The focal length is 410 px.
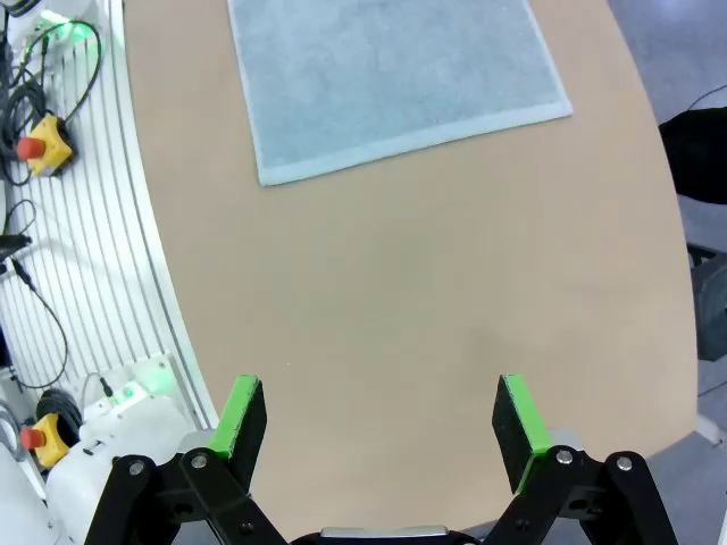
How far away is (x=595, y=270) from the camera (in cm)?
40.5

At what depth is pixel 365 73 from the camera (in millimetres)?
393

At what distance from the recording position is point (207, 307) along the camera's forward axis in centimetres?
42.7

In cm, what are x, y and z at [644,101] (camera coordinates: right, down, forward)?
(33.7, -22.0, 38.2)

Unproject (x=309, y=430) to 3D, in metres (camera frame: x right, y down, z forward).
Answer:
(-0.063, 0.164, 0.437)

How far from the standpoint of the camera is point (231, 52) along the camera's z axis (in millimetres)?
395

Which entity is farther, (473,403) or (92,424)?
(92,424)

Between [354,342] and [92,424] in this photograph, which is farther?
[92,424]

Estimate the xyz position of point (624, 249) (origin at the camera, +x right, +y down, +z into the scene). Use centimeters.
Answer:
(29.2, -3.9, 40.2)

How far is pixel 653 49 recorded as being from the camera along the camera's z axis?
45.78 inches

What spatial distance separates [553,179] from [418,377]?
25.5 centimetres

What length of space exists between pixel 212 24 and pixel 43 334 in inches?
24.09

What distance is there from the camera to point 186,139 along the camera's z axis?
0.408 m

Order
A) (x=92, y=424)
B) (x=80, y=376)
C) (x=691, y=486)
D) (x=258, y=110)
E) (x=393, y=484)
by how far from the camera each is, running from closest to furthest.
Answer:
(x=258, y=110)
(x=393, y=484)
(x=92, y=424)
(x=80, y=376)
(x=691, y=486)

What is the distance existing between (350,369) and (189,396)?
31.6 centimetres

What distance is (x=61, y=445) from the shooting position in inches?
21.83

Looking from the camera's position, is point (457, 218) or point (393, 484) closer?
point (457, 218)

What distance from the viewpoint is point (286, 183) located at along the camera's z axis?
409mm

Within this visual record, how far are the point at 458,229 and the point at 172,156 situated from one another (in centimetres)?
32.3

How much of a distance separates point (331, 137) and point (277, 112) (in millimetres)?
65

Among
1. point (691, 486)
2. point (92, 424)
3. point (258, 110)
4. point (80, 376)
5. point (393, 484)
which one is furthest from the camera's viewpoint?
point (691, 486)

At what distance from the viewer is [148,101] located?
0.405 m

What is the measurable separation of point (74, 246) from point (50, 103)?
0.286m
